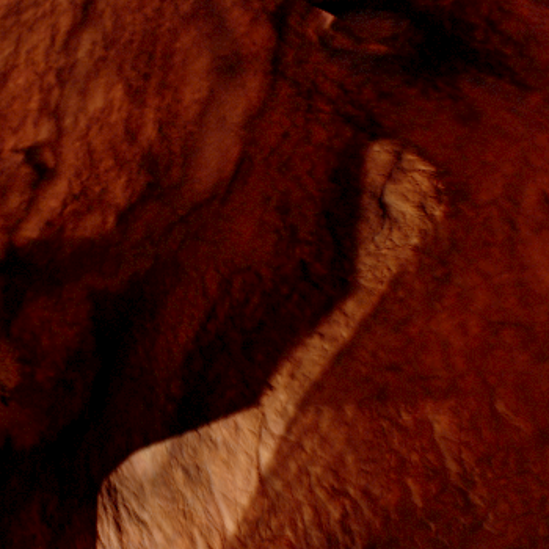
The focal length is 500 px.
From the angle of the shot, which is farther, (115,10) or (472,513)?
(115,10)

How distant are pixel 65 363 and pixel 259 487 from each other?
141cm

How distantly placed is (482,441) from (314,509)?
667 millimetres

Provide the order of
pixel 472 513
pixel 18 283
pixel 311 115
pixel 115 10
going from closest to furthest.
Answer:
pixel 472 513, pixel 311 115, pixel 18 283, pixel 115 10

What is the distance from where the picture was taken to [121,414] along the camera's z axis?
9.37 ft

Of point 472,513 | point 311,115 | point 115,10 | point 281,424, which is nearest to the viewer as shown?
point 472,513

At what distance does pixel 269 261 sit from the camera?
2418 millimetres

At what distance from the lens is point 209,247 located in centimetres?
264

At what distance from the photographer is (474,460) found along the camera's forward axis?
2089 mm

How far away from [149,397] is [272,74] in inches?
76.0

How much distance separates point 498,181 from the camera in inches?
82.6

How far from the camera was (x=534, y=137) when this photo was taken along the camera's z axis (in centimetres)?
218

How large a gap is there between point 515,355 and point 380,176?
833 millimetres

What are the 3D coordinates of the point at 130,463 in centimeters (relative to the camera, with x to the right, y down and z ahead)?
(-75, 94, 265)

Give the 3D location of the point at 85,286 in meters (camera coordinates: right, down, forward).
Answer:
(-1.09, 0.06, 2.79)

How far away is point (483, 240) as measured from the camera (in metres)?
2.09

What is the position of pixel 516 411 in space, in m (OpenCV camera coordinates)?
(0.85, 0.46, 2.10)

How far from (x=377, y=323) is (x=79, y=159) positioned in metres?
1.87

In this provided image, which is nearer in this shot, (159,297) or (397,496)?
(397,496)

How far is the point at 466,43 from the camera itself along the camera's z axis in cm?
266

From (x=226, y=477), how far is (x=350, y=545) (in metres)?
0.52

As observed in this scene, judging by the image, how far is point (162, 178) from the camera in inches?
111

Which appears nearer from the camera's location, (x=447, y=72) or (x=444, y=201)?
(x=444, y=201)
